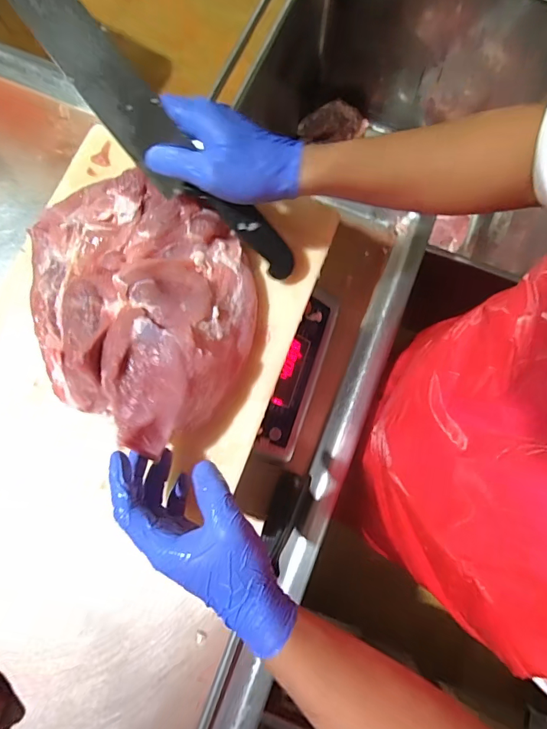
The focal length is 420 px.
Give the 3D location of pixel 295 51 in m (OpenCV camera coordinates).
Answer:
(0.066, -0.928, 1.146)

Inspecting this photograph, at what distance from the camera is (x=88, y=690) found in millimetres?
506

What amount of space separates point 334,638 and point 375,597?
822 mm

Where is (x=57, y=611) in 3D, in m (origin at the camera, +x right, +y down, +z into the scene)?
(-0.249, 0.281, 0.523)

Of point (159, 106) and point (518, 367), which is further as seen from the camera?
point (159, 106)

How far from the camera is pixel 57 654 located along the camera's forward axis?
51.4cm

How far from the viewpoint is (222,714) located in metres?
0.50

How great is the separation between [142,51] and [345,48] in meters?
0.86

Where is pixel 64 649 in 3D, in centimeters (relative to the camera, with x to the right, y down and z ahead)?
(-23.7, 31.7, 51.6)

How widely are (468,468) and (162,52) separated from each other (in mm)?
1985

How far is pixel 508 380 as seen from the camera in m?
0.26

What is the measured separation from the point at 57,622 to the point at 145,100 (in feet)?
1.84

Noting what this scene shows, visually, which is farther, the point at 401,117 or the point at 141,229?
the point at 401,117

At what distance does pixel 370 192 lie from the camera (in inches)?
13.71

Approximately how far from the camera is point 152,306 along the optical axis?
34.5 cm

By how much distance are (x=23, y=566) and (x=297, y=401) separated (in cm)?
38.0

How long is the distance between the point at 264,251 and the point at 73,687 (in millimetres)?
523

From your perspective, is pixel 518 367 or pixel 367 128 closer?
pixel 518 367

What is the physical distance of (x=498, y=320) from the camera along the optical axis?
0.30 meters

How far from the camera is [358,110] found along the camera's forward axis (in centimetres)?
120.6

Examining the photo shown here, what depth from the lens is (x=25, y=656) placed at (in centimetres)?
51.2

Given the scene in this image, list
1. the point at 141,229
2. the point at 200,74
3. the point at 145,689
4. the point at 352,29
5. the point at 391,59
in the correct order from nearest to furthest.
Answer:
the point at 141,229, the point at 145,689, the point at 352,29, the point at 391,59, the point at 200,74

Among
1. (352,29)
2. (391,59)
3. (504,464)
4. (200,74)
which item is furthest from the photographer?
(200,74)
